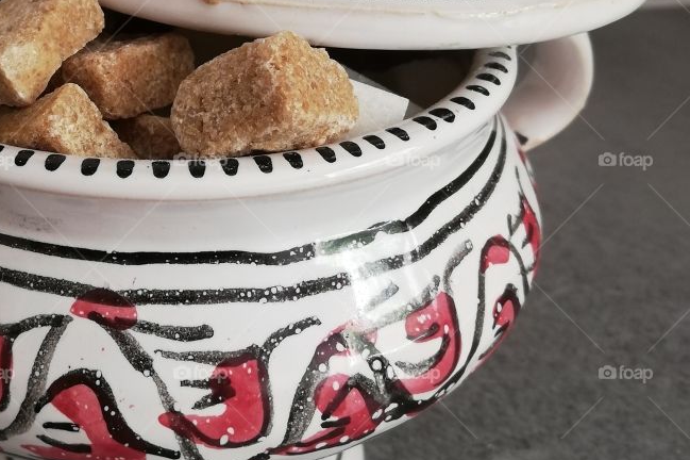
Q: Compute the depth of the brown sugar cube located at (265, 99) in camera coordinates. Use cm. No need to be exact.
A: 20
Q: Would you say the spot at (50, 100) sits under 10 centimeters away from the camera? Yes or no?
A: No
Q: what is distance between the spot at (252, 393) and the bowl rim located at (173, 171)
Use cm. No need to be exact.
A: 4
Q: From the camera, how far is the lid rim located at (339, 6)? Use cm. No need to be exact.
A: 22
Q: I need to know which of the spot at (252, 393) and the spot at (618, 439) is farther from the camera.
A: spot at (618, 439)
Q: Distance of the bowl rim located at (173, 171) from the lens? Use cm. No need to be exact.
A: 20
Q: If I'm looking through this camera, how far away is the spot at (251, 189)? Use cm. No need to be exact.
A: 20
